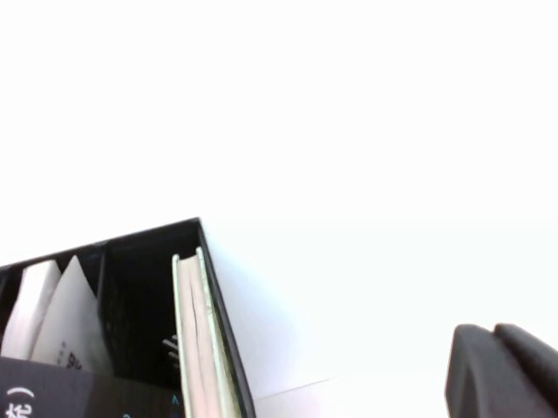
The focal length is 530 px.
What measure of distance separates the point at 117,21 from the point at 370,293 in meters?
0.353

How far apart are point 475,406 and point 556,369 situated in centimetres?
1.5

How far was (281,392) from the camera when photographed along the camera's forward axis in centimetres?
62.1

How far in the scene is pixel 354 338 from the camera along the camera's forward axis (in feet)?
1.941

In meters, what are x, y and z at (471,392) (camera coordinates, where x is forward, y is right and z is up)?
(0.101, 0.037, -0.033)

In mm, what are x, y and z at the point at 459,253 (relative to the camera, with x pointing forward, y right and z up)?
(549, 189, -35)

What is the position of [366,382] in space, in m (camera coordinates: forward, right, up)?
(0.617, 0.104, -0.189)

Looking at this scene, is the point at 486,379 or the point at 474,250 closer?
the point at 486,379

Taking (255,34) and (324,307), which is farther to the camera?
(324,307)

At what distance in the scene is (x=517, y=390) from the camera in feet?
0.284

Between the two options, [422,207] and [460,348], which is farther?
[422,207]

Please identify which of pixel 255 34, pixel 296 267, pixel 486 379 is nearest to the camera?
pixel 486 379

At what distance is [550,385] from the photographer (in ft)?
0.293

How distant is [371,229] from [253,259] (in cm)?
11.8

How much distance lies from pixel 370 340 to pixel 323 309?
79mm

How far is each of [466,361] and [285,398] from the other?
543mm

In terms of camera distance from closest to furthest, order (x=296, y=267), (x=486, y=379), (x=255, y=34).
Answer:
(x=486, y=379) < (x=255, y=34) < (x=296, y=267)

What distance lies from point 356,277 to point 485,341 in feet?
1.446

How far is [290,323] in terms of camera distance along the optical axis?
56.2 centimetres

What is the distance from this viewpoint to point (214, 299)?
0.389m

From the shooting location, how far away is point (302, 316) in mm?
560

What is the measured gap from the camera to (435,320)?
1.962 feet

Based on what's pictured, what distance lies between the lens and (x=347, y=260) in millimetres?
526
